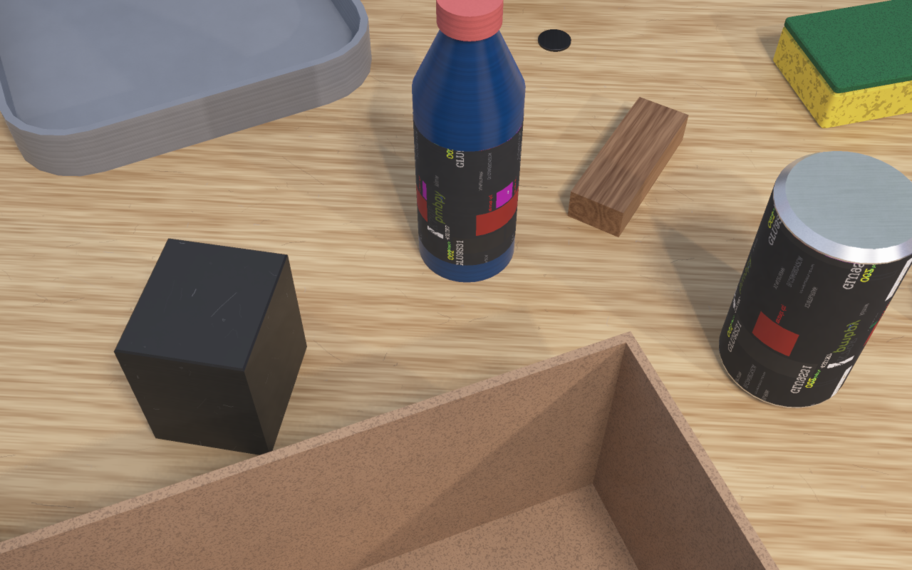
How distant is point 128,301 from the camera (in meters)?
0.538

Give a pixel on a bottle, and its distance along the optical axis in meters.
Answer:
(467, 143), 0.463 meters

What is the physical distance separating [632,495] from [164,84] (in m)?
0.418

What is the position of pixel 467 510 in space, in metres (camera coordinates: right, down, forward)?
(0.005, 0.100, 0.434)

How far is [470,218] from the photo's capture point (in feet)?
1.654

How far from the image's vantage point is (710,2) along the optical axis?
0.708 meters

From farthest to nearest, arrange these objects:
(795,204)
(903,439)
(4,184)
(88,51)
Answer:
(88,51), (4,184), (903,439), (795,204)

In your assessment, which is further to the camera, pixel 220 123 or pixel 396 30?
pixel 396 30

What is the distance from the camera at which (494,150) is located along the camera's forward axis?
47.1cm

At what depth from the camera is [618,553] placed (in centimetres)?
44.3

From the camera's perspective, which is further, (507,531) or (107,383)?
(107,383)

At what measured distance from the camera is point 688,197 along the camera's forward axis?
587mm

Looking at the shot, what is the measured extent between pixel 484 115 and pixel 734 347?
171 millimetres

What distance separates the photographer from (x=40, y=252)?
0.560m

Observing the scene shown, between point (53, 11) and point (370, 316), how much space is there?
0.361 m

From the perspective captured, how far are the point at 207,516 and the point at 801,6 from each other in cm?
56.6

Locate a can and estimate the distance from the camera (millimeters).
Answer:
(818, 277), 415 millimeters

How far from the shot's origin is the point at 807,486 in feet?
1.534

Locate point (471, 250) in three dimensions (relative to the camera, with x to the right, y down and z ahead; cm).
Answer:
(0.8, -1.9, 52.4)
